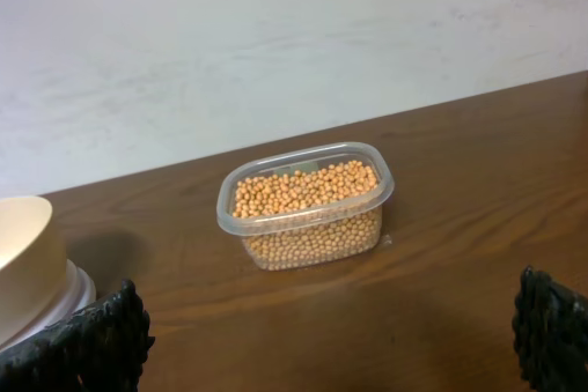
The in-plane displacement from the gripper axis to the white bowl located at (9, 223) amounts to 29.8 centimetres to the left and 11.2 centimetres down.
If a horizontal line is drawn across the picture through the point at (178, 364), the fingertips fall above it.
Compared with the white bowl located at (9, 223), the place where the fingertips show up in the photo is lower.
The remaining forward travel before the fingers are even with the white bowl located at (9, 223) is 23.1 centimetres.
